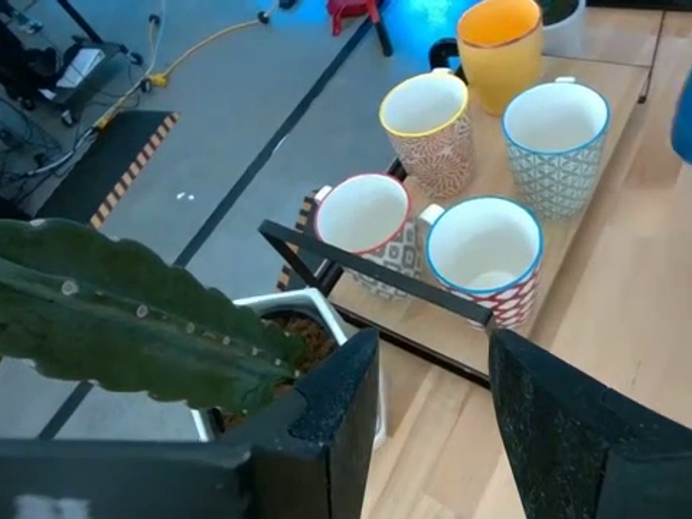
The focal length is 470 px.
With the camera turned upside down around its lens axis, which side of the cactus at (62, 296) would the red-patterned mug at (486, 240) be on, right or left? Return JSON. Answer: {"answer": "left"}
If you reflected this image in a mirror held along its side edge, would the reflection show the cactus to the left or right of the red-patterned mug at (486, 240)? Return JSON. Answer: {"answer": "right"}
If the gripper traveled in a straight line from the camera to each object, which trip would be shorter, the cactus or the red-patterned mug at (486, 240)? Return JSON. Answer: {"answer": "the cactus"}
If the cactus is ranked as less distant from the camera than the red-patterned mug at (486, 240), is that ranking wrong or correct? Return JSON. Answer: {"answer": "correct"}
